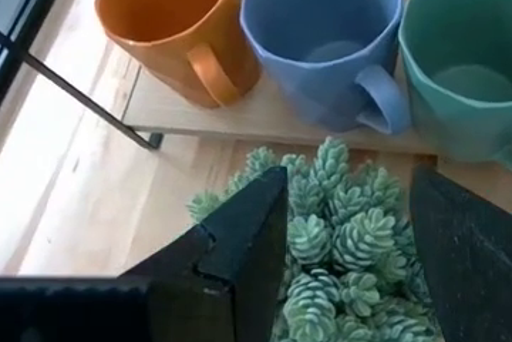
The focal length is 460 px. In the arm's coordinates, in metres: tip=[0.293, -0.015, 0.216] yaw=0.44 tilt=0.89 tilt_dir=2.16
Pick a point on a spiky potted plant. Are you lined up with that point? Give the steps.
Spiky potted plant: pixel (339, 254)
Where the gripper would land, going straight down: (383, 274)
Error right in the picture ≈ -0.018 m
Error up in the picture ≈ 0.007 m
Picture right, in the arm's axes = (cos(yaw), sin(yaw)) = (cos(0.44), sin(0.44)) = (0.905, 0.426)
Picture up, in the arm's axes = (-sin(yaw), cos(yaw)) = (-0.426, 0.905)
Move = error right × picture right + error up × picture up = -0.018 × (0.905, 0.426) + 0.007 × (-0.426, 0.905) = (-0.019, -0.001) m
Goal = tip + move = (0.293, -0.015) + (-0.019, -0.001) = (0.274, -0.016) m
Distance to move = √((-0.019)² + (-0.001)²) = 0.019 m
Lined up (within 0.02 m)? 0.019 < 0.02, so yes
